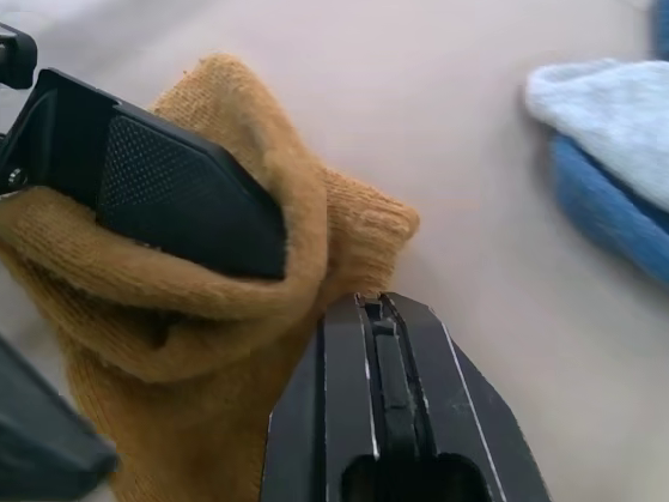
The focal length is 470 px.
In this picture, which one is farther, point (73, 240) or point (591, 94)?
point (591, 94)

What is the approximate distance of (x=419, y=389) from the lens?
0.208 feet

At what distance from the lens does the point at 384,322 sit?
84 mm

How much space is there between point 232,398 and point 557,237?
0.340ft

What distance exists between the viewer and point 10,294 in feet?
0.40

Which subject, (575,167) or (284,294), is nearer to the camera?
(284,294)

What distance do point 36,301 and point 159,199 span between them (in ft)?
0.12

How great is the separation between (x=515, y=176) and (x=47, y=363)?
0.14m

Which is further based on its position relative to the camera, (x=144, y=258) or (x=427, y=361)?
(x=144, y=258)

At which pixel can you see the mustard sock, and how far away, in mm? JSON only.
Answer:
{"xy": [182, 332], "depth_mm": 93}

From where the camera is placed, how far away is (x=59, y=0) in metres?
0.18

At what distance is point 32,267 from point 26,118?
3.4cm

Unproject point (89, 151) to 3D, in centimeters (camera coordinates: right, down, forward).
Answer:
(-5.5, -2.2, 10.5)

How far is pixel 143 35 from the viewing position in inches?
6.75

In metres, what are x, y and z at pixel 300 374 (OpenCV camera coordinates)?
(-0.005, 0.018, 0.068)

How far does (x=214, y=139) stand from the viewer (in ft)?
0.39

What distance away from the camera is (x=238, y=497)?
85mm

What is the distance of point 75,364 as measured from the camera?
9.6 cm
